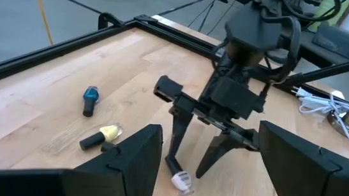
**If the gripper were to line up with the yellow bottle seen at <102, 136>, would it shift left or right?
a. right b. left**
b. left

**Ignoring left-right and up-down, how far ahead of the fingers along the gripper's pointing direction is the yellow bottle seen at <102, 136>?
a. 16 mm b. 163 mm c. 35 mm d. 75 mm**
b. 163 mm

